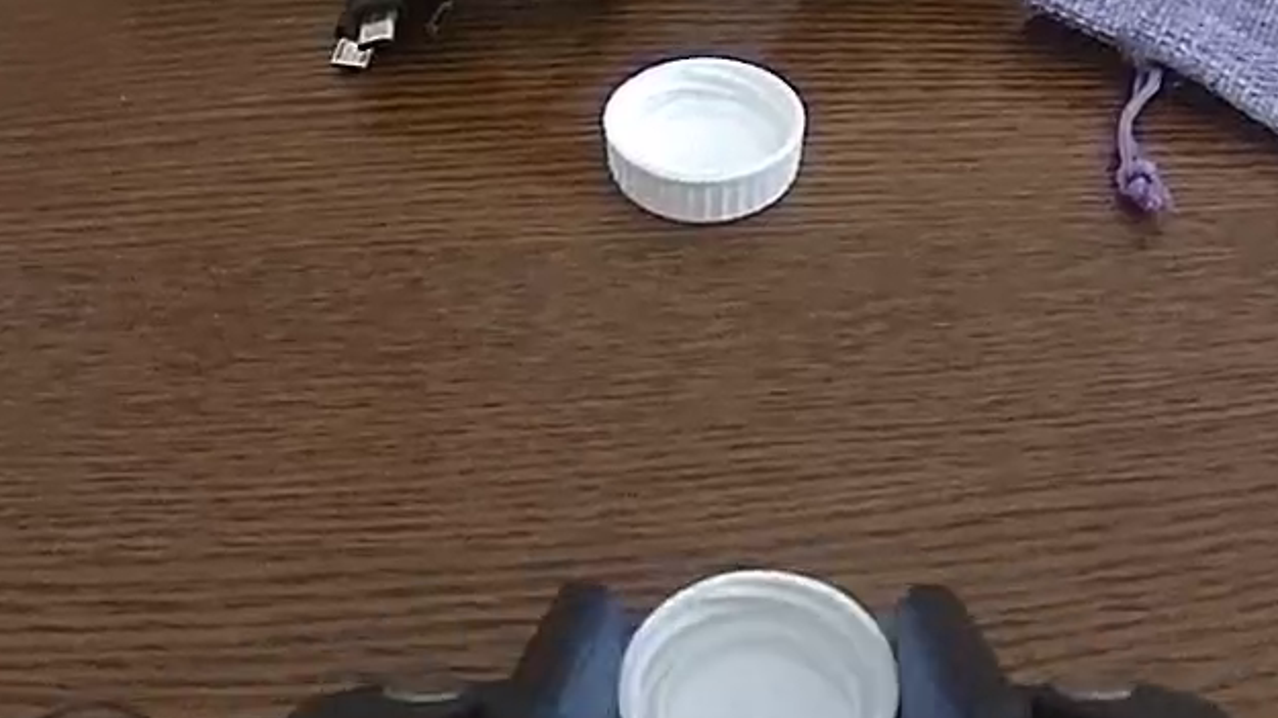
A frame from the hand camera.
For a two-finger grasp, how wide is the white bottle cap seen at (696, 133) (inches)? -> 1.2
From where this photo was taken, how far away is the white bottle cap seen at (696, 133) (inches)? -> 9.0
